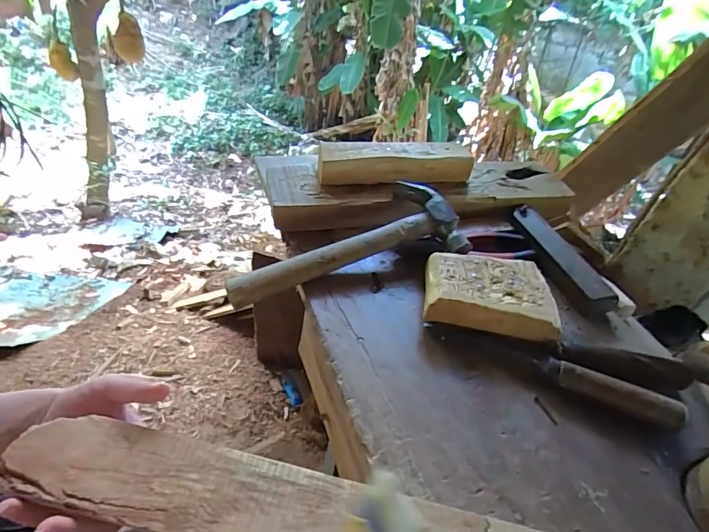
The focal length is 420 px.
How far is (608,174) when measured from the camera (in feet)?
2.890

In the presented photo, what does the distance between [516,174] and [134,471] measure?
2.055 feet

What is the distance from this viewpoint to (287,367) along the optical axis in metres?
1.282

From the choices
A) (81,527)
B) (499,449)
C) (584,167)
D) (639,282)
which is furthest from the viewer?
(584,167)

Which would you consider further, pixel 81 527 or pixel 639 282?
pixel 639 282

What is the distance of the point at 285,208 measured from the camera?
511 mm

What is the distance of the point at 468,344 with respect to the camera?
426 millimetres

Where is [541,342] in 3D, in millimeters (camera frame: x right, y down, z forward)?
(189, 77, 423)

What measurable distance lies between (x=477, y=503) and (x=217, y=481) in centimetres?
19.4

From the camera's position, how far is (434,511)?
0.302 metres

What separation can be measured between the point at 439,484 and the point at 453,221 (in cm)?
29.4

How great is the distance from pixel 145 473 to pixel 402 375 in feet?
0.728

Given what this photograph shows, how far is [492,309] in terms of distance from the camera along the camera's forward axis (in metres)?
0.421

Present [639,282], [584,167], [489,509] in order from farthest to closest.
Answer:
[584,167], [639,282], [489,509]

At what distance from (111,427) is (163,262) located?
248.8cm

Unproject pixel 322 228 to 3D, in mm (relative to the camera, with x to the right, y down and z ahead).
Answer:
(-41, -48, 540)

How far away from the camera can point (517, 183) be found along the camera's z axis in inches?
25.16

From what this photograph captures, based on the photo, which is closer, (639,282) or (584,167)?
(639,282)

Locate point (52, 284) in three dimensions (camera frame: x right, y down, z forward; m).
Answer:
(-1.283, 0.078, 1.782)

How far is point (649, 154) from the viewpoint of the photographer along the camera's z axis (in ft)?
2.739

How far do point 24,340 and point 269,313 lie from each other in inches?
34.82

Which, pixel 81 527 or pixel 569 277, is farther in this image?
pixel 569 277

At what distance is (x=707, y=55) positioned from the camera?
64.1 cm
